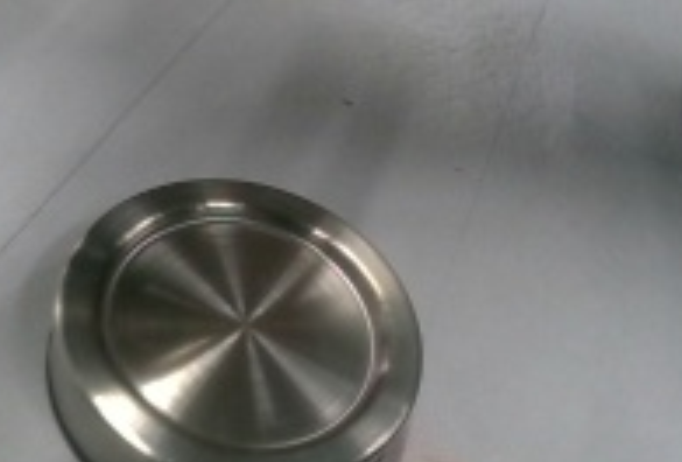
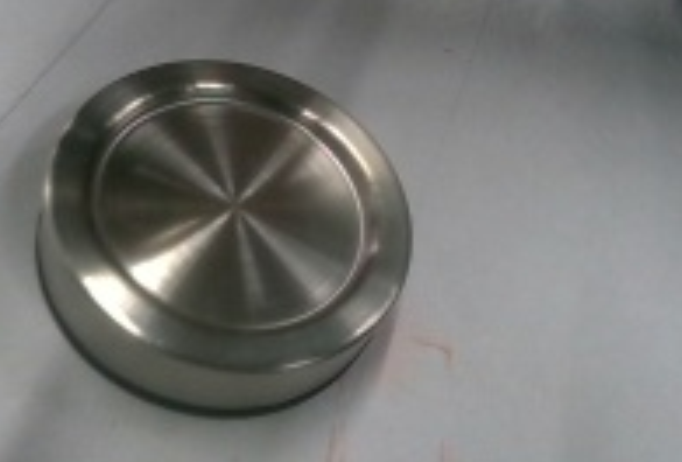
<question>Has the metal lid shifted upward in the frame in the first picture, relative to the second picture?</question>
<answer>no</answer>
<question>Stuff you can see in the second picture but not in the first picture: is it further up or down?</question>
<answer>down</answer>
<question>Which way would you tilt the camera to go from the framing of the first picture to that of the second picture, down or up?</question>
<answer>down</answer>
